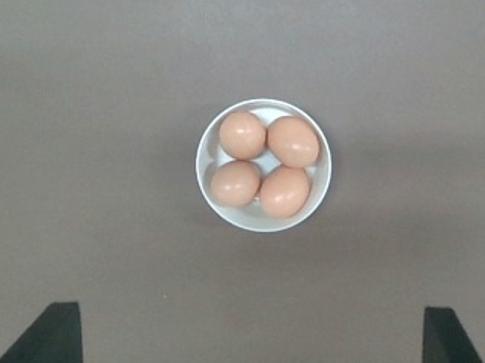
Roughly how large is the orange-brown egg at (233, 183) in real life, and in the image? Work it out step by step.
Actual size ≈ 4.3 cm
Edge pixels: (211, 183), (259, 183)
Size in pixels = 259 − 211 = 48 px
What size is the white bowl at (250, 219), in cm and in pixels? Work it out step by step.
Actual size ≈ 12.1 cm
Edge pixels: (196, 165), (330, 165)
Size in pixels = 330 − 196 = 134 px
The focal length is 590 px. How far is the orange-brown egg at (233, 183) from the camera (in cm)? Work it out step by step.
Distance = focal length × actual size ÷ size in pixels = 590 × 4.3 ÷ 48 = 52.9 cm
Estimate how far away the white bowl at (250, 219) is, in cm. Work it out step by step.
Distance = focal length × actual size ÷ size in pixels = 590 × 12.1 ÷ 134 = 53.3 cm
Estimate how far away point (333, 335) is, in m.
0.576
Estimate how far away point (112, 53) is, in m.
0.552
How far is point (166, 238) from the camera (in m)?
0.570
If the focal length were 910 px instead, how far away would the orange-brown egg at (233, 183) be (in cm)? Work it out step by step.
Distance = focal length × actual size ÷ size in pixels = 910 × 4.3 ÷ 48 = 81.5 cm
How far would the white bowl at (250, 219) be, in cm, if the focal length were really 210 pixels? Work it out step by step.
Distance = focal length × actual size ÷ size in pixels = 210 × 12.1 ÷ 134 = 19.0 cm
